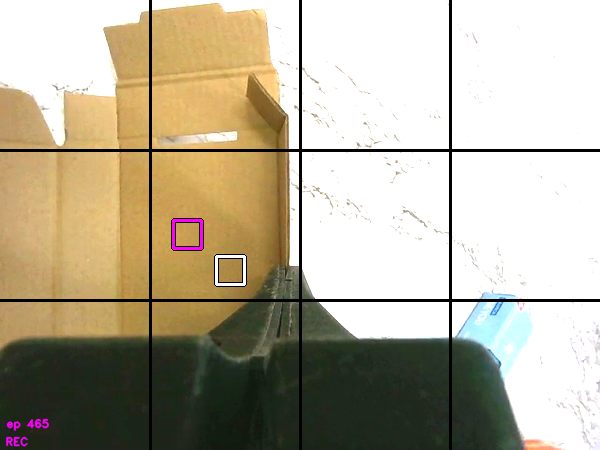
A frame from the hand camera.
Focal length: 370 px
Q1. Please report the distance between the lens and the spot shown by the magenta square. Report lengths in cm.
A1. roughly 17.3 cm

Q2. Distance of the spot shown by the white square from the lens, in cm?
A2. roughly 17.0 cm

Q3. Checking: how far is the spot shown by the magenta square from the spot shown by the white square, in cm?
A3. roughly 2.6 cm

